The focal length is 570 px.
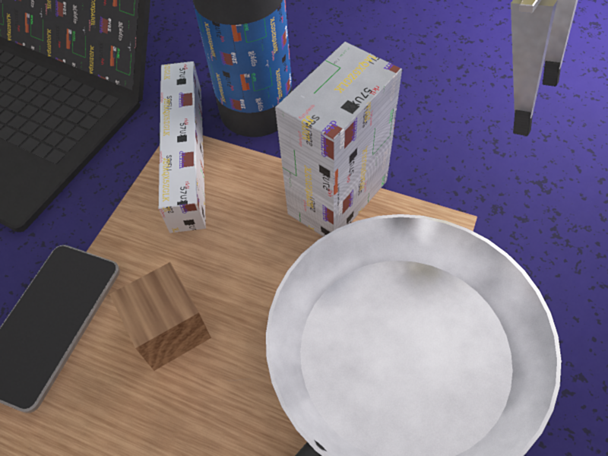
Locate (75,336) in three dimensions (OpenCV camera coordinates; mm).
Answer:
(-210, 99, 524)

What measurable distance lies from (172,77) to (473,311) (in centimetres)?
41.0

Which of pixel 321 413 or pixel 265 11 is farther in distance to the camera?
pixel 265 11

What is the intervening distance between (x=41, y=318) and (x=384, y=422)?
32.8 cm

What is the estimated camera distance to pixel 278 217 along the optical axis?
594 mm

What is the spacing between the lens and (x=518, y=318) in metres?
0.502

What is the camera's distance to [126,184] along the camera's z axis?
628 mm

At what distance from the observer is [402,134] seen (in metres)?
0.650

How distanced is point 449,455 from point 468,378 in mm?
67

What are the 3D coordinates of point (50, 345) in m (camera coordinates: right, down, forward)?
(-0.231, 0.107, 0.521)

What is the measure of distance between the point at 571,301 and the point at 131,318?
0.398 m

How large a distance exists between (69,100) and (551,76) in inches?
20.97

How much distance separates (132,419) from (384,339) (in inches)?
9.07

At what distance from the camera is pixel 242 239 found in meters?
0.582

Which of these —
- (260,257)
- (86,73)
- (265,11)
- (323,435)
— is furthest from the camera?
(86,73)

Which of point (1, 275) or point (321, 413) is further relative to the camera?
point (1, 275)

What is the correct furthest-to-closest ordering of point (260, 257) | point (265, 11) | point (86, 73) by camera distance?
point (86, 73), point (260, 257), point (265, 11)

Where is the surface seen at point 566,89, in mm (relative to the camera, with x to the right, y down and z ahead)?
(311, -164, 677)

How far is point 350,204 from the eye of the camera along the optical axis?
556 mm

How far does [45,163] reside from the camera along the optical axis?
63.3 cm

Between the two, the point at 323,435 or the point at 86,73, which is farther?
the point at 86,73

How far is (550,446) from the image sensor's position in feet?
1.532

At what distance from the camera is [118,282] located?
1.842 feet
